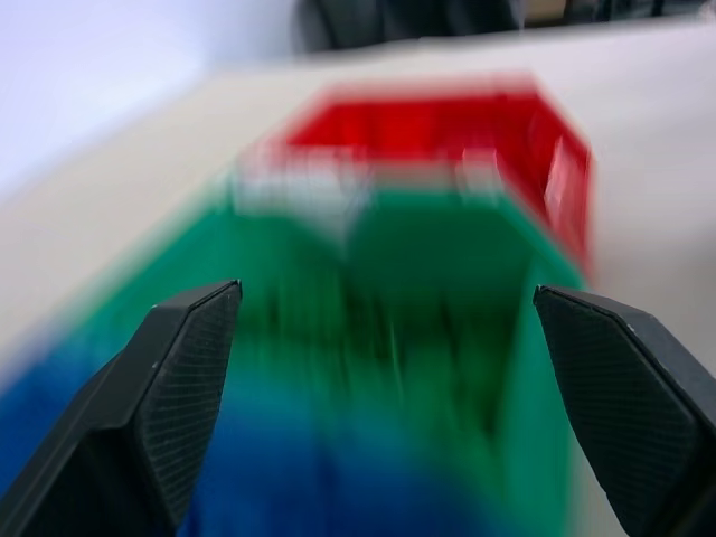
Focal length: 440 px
Which would the camera see as farther away: pixel [582, 149] or pixel [235, 295]?
Pixel [582, 149].
Pixel [321, 181] or pixel [95, 441], farther from camera?
Pixel [321, 181].
Please report the distance between the lens and pixel [389, 301].
23.4 cm.
How far does the camera sit from pixel [471, 342]?
20.9 cm.
what is distance between pixel [235, 295] and pixel [389, 301]
14.2 cm.
dist pixel [582, 149] to pixel [95, 441]?
29.0 cm.
Please tell me the depth of pixel [329, 308] as seen from the camera.
23.6 cm.
Estimate how far pixel [329, 308] lies from pixel [471, 342] in the physical scene.
7.5 cm.
